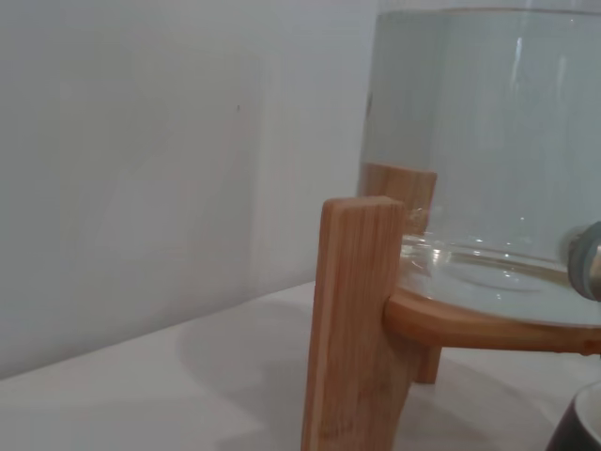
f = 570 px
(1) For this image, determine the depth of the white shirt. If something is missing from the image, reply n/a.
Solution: n/a
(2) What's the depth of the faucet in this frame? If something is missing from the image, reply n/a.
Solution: Approximately 21.1 centimetres.
